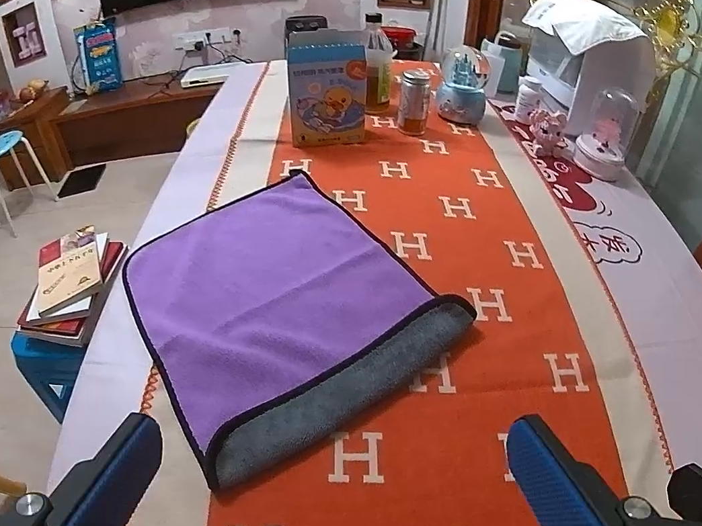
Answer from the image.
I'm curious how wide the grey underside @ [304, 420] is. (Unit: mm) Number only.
40
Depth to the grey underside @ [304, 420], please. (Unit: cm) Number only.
33.4
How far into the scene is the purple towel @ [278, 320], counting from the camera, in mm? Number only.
416
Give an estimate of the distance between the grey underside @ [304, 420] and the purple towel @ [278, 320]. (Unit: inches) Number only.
4.6
